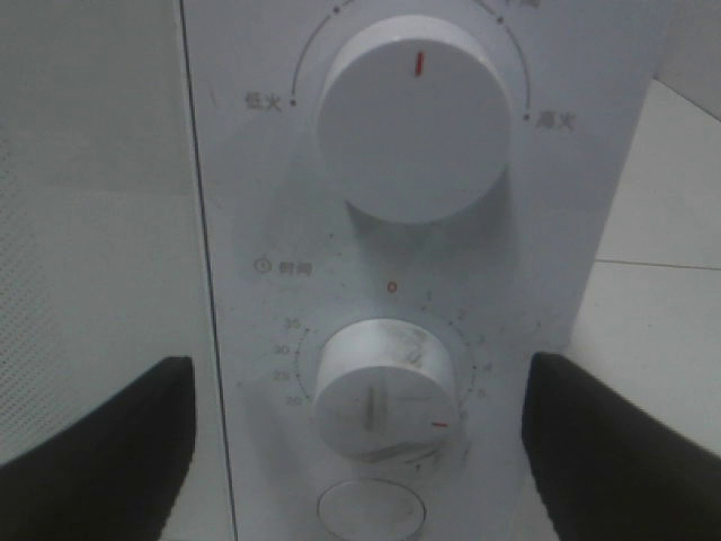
the timer knob @ [384, 405] forward separation from the fingertips along the approach axis:
15 millimeters
the round button @ [368, 510] distance from lens:
187 millimeters
TCP centering move for the round button @ [368, 510]:
right: 4 millimeters, then down: 75 millimeters
